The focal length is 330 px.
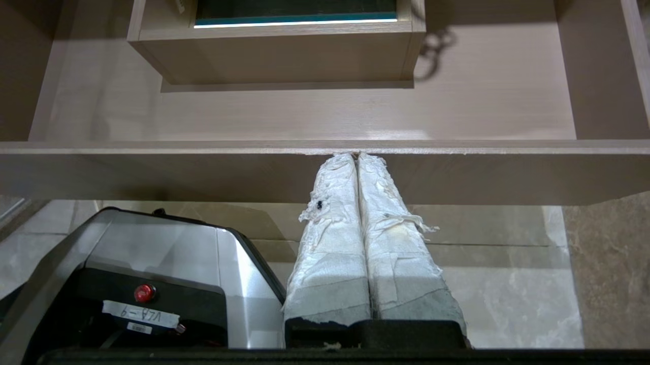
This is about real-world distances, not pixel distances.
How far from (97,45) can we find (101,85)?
87 millimetres

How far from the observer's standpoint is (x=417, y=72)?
551 mm

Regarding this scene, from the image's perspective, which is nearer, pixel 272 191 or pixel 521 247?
pixel 272 191

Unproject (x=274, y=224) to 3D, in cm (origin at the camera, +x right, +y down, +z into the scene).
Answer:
(-11.8, 9.5, 76.4)

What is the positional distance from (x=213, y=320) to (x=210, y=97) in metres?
0.36

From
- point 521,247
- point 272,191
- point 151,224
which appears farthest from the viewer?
point 521,247

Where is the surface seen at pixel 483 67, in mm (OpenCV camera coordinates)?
(265, -195, 544)

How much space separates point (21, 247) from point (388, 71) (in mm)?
949

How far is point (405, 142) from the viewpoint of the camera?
0.30 meters

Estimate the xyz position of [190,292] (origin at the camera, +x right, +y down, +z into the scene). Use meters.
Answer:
(-0.206, 0.165, 0.499)

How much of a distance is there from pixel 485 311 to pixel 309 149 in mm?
588

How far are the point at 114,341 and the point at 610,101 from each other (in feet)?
2.69

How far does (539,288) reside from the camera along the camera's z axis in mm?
680

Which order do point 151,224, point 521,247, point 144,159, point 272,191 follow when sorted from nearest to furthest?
1. point 144,159
2. point 272,191
3. point 151,224
4. point 521,247

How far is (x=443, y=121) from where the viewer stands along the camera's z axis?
526mm

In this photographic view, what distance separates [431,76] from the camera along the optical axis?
1.797ft

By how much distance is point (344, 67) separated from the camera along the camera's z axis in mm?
518

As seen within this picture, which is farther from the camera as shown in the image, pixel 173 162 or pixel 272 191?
pixel 272 191

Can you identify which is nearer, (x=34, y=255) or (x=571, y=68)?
(x=571, y=68)

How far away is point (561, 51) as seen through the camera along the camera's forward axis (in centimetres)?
53.7

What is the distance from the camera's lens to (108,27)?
0.62 m

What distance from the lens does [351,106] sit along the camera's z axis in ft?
1.79

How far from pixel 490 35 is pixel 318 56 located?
1.015 ft
